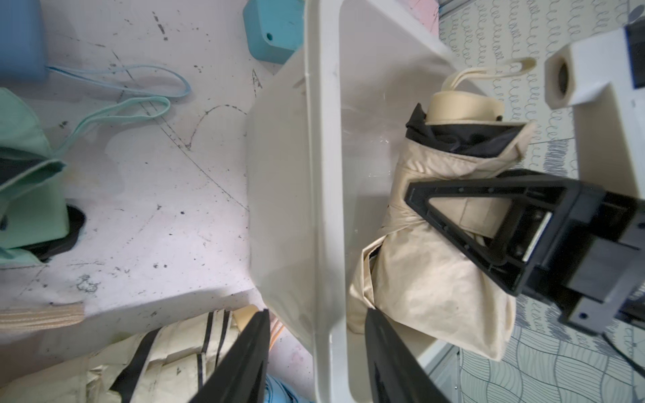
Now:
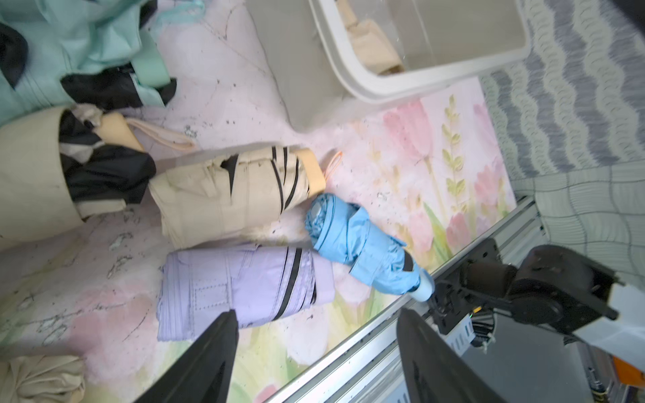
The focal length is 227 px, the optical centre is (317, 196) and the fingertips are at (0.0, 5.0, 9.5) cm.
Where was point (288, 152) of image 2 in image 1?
[229, 324]
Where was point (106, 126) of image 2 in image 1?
out of view
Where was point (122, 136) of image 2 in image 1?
out of view
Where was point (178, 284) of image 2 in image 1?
out of view
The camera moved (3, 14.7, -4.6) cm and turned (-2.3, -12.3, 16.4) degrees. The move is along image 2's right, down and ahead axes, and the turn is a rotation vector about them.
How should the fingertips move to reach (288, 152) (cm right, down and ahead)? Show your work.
Match in image 1: (229, 324)
Lens distortion: small
Corrected for the turn = (229, 324) rotated by (2.3, 12.3, -16.4) degrees = (317, 319)
Parallax in y = 319 - 152 = 167 px
Pixels from centre = 319 - 196 = 123 px
Depth = (focal length * move down - pixels from centre * move ahead) / parallax = (227 * 14.7 - 123 * (-4.6)) / 167 = (3336.9 - (-565.8)) / 167 = 3902.7 / 167 = 23.4 cm
Right of the camera ~ -3.0 cm
Down from the camera ~ -4.2 cm
Offset = (right, down, depth) - fingertips = (-3.0, -4.2, 23.4) - (0.0, 5.0, 9.5) = (-3.0, -9.2, 13.9) cm
Would closing now pinch that exact spot? no
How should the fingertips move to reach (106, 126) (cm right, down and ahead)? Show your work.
Match in image 1: out of view, so can't triangulate
Depth by eye ~ 16.6 cm
Right of the camera ~ -15.5 cm
Down from the camera ~ -4.8 cm
Offset = (right, down, depth) - fingertips = (-15.5, -4.8, 16.6) - (0.0, 5.0, 9.5) = (-15.5, -9.8, 7.1) cm
Would closing now pinch that exact spot? no
